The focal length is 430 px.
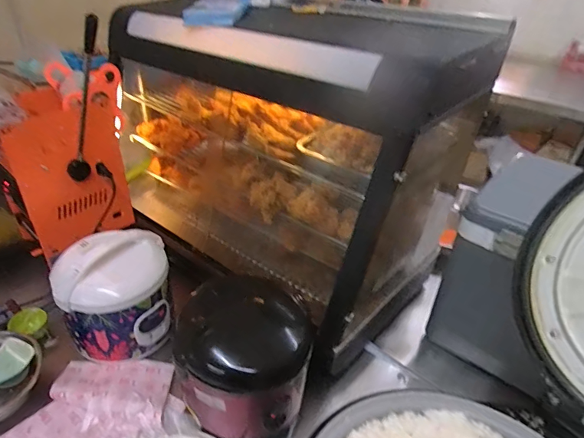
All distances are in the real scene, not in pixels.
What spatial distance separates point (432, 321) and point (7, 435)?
1005 millimetres

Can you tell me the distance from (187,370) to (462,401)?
43.6 centimetres

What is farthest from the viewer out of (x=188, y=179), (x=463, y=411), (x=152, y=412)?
(x=188, y=179)

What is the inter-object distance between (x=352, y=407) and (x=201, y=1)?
0.95 meters

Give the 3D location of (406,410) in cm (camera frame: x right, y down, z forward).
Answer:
(14.8, 25.6, 57.9)

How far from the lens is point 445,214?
1.18 m

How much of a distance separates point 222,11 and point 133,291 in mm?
707

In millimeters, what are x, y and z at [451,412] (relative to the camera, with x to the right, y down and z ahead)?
(204, 255, 579)

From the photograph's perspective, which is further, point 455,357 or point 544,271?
point 455,357

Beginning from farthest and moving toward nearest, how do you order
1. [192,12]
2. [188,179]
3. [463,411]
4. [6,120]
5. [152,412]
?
1. [188,179]
2. [192,12]
3. [6,120]
4. [152,412]
5. [463,411]

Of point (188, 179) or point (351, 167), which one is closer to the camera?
point (351, 167)

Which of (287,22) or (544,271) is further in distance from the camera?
(287,22)

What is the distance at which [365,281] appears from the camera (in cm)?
83.7

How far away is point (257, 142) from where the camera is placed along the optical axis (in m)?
0.94

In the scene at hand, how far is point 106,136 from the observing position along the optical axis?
104.8 centimetres

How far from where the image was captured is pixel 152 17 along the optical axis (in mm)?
1072

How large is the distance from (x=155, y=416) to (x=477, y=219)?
746 millimetres

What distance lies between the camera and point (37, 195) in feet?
3.33

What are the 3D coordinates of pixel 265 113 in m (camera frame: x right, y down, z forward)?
(-0.072, -0.251, 1.045)

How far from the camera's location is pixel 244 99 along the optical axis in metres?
1.09

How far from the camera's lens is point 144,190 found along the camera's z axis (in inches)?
53.11

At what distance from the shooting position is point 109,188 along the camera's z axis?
3.613 feet

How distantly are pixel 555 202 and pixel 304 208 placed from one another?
0.42 m
